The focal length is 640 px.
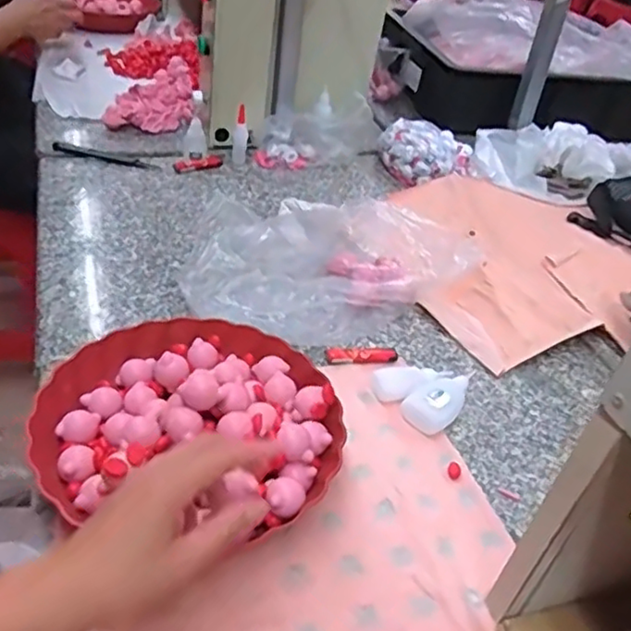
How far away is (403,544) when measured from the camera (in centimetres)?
50.7

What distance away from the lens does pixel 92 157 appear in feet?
3.108

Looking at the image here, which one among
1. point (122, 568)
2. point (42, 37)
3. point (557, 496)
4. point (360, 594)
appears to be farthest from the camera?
point (42, 37)

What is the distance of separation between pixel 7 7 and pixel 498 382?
99.6cm

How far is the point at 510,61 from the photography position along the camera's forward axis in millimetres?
1160

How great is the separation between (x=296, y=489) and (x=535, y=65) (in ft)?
3.103

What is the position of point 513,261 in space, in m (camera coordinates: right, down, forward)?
(0.263, -0.072, 0.848)

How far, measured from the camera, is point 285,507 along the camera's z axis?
18.22 inches

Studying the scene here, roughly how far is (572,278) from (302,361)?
451 millimetres

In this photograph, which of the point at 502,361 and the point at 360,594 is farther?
the point at 502,361

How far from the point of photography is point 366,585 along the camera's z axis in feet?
1.563

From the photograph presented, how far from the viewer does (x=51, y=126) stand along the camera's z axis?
0.992 metres

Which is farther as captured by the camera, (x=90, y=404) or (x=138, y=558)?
(x=90, y=404)

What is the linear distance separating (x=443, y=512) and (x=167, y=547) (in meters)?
0.268

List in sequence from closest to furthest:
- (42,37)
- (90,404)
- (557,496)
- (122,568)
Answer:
1. (122,568)
2. (557,496)
3. (90,404)
4. (42,37)

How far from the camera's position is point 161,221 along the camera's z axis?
828 millimetres

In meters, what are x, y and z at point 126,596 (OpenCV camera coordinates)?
(-0.102, 0.151, 0.345)

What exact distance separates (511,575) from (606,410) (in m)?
0.166

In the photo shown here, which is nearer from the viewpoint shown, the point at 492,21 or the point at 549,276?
the point at 549,276

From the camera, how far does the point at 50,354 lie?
62.2 cm

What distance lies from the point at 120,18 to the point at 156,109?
46.5cm

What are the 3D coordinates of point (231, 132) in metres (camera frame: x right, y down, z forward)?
(-0.128, -0.279, 0.978)

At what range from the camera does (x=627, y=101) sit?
1.192 metres
